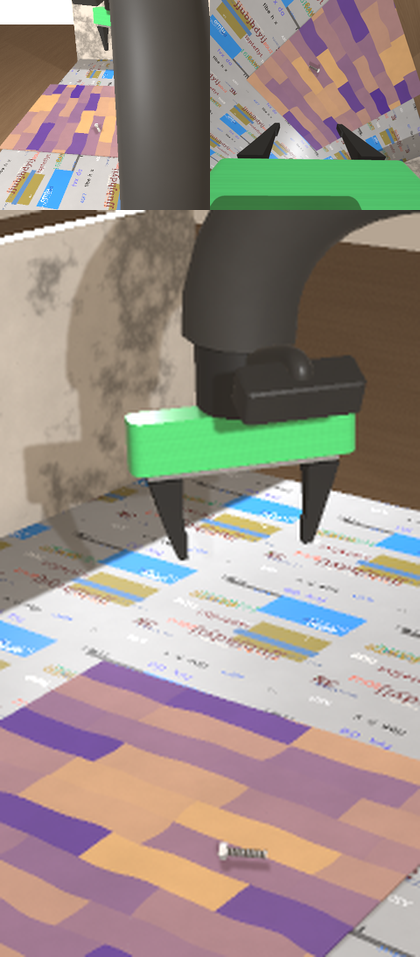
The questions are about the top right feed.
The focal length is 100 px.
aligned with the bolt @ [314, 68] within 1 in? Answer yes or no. no
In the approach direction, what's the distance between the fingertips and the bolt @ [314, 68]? about 185 mm
